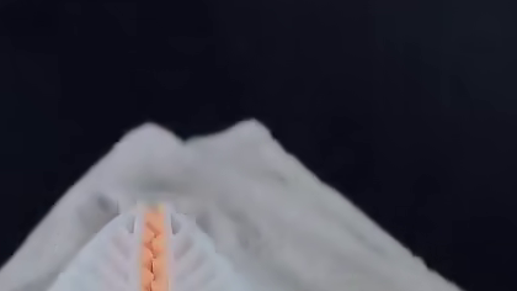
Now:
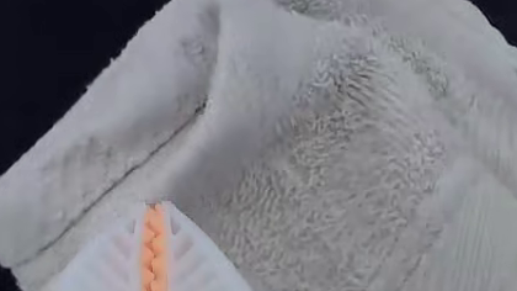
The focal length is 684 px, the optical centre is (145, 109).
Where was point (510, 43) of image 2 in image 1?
[323, 183]
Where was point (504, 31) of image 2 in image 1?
[319, 174]
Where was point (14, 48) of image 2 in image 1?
out of view
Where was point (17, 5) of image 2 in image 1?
out of view
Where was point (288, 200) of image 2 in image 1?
out of view
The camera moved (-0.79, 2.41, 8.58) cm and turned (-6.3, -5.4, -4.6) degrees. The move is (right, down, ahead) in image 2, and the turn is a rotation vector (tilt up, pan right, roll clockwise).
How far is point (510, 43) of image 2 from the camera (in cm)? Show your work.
In image 1: (323, 183)
Lens distortion: too large to triangulate
Depth ≈ 15.2 cm
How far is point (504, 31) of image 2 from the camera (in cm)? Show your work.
In image 1: (319, 174)
Lens distortion: too large to triangulate
Depth ≈ 15.4 cm
